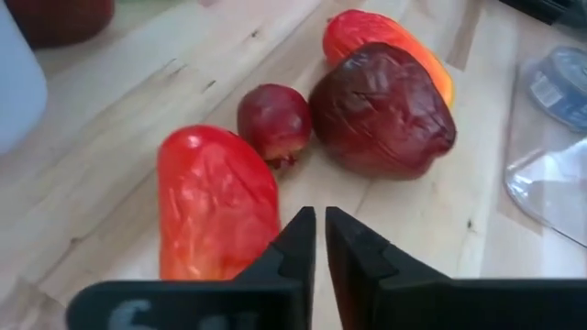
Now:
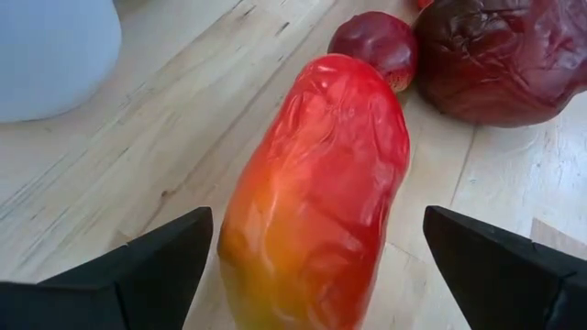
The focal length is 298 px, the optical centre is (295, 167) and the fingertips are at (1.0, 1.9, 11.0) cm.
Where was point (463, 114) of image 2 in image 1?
[355, 169]
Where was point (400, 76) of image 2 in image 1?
[291, 139]
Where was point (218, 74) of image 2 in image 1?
[142, 128]
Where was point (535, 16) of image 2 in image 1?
[389, 101]
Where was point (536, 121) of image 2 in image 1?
[409, 178]
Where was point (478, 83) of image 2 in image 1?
[357, 147]
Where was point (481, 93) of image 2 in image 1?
[361, 155]
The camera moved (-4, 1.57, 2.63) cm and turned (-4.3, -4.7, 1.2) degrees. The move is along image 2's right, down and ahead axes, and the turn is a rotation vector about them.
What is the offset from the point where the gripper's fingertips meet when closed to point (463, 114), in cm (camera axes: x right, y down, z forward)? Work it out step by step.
Match in image 1: (355, 169)
Lens distortion: small
Without the rotation = (355, 169) rotated by (4.3, 4.7, -1.2) degrees = (381, 145)
Shift in x = 381 − 463 = -82 px
Pixels from centre = 381 − 295 = 86 px
Depth = (focal length × move right − pixels from centre × move ahead) ÷ shift = (298 × (-4) − 86 × 2.63) ÷ (-82) = (-1192 − 226.18) ÷ (-82) = -1418.18 ÷ (-82) = 17.3 cm
Right of the camera ≈ 9.9 cm
Down from the camera ≈ -3.2 cm
Offset = (right, down, depth) − fingertips = (9.9, -3.2, 17.3) − (1.0, 1.9, 11.0) = (8.9, -5.1, 6.3) cm
Is that point where the fingertips would close? no
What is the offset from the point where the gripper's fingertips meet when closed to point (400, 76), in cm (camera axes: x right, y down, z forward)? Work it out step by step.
Match in image 1: (291, 139)
Lens distortion: small
Without the rotation = (291, 139) rotated by (4.3, 4.7, -1.2) degrees = (315, 116)
Shift in x = 315 − 400 = -85 px
Pixels from centre = 315 − 295 = 20 px
Depth = (focal length × move right − pixels from centre × move ahead) ÷ shift = (298 × (-4) − 20 × 2.63) ÷ (-85) = (-1192 − 52.6) ÷ (-85) = -1244.6 ÷ (-85) = 14.6 cm
Right of the camera = (x − centre x) × depth ÷ focal length = (400 − 295) × 14.6 ÷ 298 = 5.1 cm
Down from the camera = (y − centre y) × depth ÷ focal length = (76 − 167) × 14.6 ÷ 298 = -4.5 cm
Offset = (right, down, depth) − fingertips = (5.1, -4.5, 14.6) − (1.0, 1.9, 11.0) = (4.1, -6.4, 3.6) cm
Is that point where the fingertips would close? no
